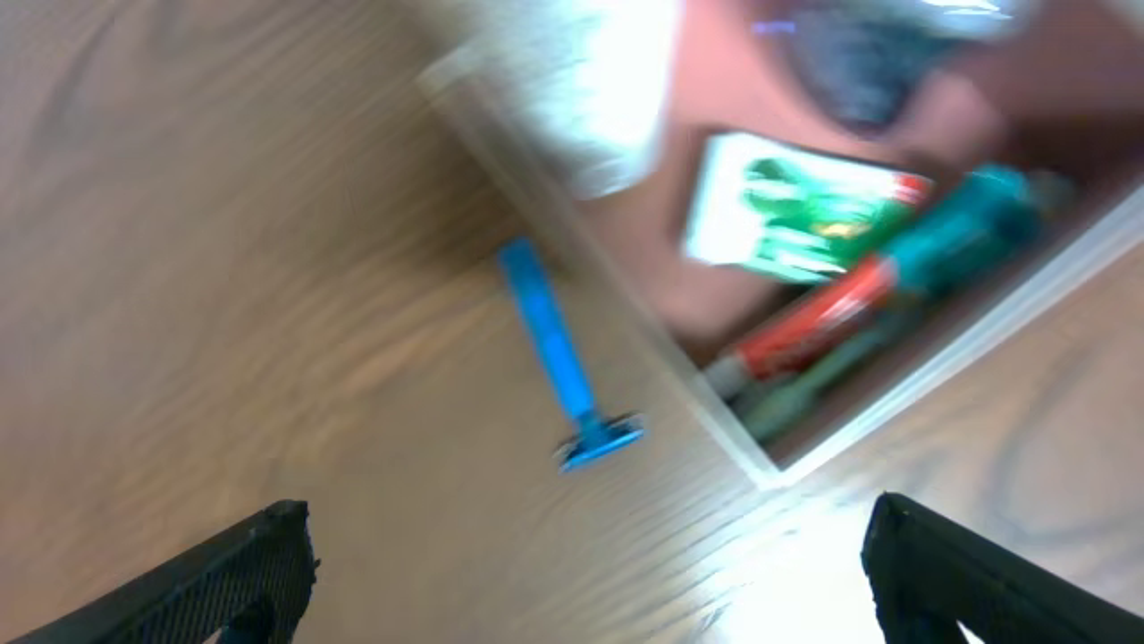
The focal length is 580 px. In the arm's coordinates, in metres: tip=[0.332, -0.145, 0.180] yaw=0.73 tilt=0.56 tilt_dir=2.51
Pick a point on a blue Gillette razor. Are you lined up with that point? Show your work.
Blue Gillette razor: pixel (605, 435)
Where the gripper would land: (623, 430)
Error right in the image ≈ -0.009 m
Error up in the image ≈ -0.003 m
Image right, in the arm's axes = (cos(yaw), sin(yaw)) = (cos(0.73), sin(0.73)) = (0.745, 0.667)
Image up, in the arm's axes = (-sin(yaw), cos(yaw)) = (-0.667, 0.745)
Move = error right × image right + error up × image up = -0.009 × (0.745, 0.667) + (-0.003) × (-0.667, 0.745) = (-0.005, -0.008) m
New position = tip + move = (0.332, -0.145) + (-0.005, -0.008) = (0.327, -0.153) m
Length of the move = √((-0.005)² + (-0.008)²) = 0.009 m
Lined up (within 0.02 m)? 0.009 < 0.02, so yes
